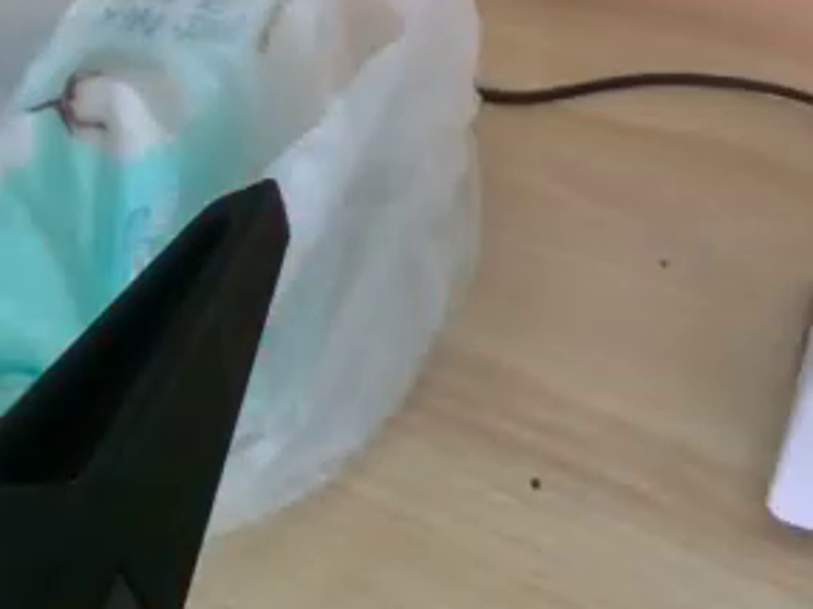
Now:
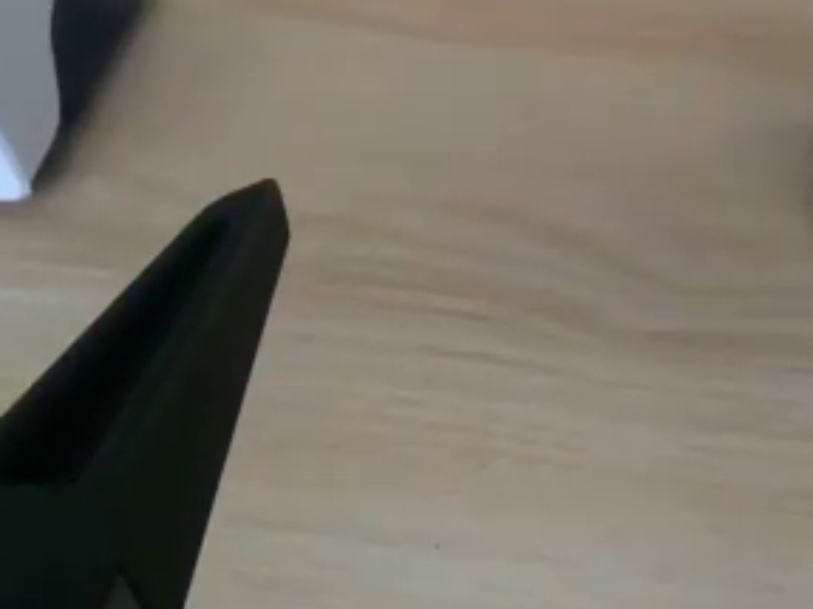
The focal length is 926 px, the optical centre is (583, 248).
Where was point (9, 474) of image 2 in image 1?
on the gripper
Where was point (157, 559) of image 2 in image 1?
on the gripper
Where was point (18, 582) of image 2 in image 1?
on the gripper
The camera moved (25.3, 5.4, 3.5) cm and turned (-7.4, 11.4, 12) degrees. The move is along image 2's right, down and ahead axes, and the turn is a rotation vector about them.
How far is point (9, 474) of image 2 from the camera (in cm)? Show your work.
In image 1: it moves with the camera, so can't triangulate
Depth ≈ 7.5 cm
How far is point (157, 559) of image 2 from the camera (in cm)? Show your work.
In image 1: it moves with the camera, so can't triangulate
Depth ≈ 8.1 cm
